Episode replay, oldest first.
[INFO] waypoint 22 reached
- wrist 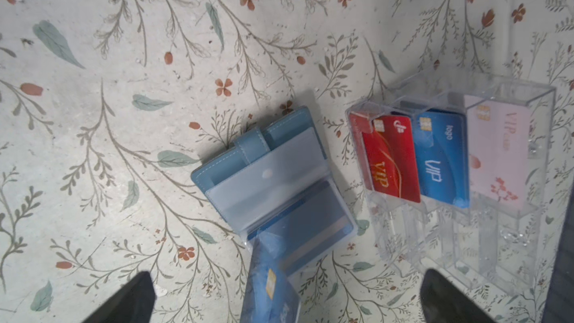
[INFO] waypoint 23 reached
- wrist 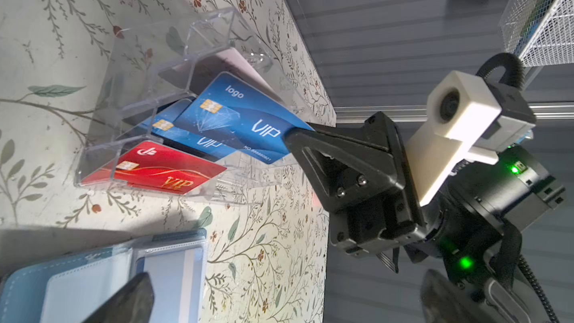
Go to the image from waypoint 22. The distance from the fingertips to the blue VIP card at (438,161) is 18.2 cm.
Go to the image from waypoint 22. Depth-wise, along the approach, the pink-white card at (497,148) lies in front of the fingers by 11.1 cm.
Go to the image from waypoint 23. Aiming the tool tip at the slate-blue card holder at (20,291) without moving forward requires 12.2 cm left and 3.1 cm down.
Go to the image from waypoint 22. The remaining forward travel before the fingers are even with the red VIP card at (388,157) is 14.4 cm.
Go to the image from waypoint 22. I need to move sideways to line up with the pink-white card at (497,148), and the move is 15.9 cm right.
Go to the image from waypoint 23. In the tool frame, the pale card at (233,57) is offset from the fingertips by 2.9 cm left, 5.3 cm up and 9.9 cm forward.
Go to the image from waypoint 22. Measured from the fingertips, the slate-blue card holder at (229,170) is 12.2 cm away.
